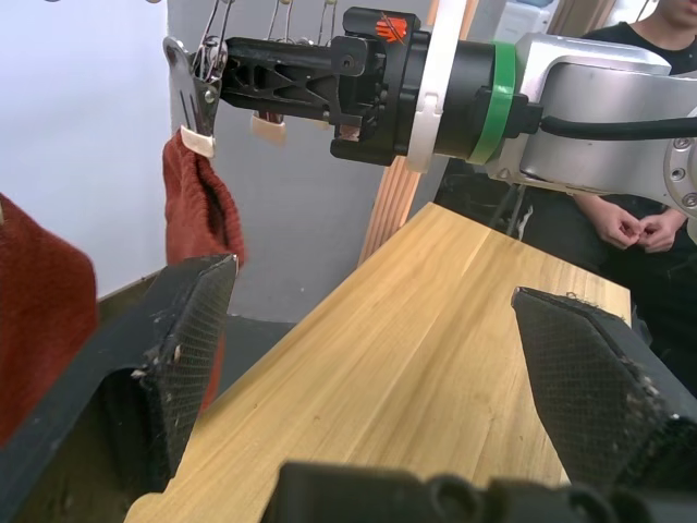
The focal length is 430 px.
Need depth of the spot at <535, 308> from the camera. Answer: about 0.097 m
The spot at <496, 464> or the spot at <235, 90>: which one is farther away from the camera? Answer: the spot at <496, 464>
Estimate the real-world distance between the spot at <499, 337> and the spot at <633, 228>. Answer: about 0.690 m
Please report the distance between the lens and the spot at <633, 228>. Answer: about 0.911 m
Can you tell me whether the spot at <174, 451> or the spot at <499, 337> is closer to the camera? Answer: the spot at <174, 451>
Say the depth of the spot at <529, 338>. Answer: about 0.099 m
